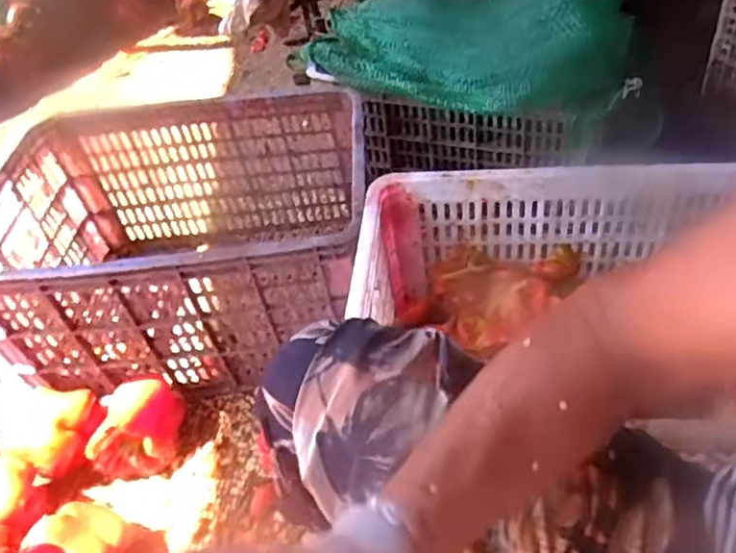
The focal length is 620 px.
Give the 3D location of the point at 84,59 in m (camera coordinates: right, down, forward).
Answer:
(-0.802, -0.628, 1.837)

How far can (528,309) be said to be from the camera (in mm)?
753

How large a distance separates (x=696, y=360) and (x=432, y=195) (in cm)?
52.7

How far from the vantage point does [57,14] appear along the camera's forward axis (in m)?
1.768

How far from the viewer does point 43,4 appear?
5.656ft

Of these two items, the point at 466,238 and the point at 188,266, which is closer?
the point at 188,266

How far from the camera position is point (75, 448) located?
2.873ft

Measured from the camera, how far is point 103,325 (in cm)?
85.1

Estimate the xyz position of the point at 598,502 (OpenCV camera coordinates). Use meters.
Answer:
(0.146, 0.140, 0.393)

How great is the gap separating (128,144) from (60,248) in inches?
8.13

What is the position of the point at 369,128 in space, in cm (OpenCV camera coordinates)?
(0.6, -26.3, 108.6)

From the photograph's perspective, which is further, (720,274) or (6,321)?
(6,321)

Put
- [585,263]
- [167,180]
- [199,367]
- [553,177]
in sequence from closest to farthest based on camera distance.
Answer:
1. [553,177]
2. [585,263]
3. [199,367]
4. [167,180]

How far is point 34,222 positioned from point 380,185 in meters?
0.574

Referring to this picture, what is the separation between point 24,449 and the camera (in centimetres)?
87.5

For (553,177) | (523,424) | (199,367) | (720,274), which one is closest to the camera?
(720,274)

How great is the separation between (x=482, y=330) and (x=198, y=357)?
401 mm

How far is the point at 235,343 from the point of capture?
2.943ft

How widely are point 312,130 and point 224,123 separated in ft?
0.466

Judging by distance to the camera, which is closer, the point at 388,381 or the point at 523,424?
the point at 523,424

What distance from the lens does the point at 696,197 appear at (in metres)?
0.726

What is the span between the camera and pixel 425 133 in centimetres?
105.8

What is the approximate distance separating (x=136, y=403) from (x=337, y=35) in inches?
25.92
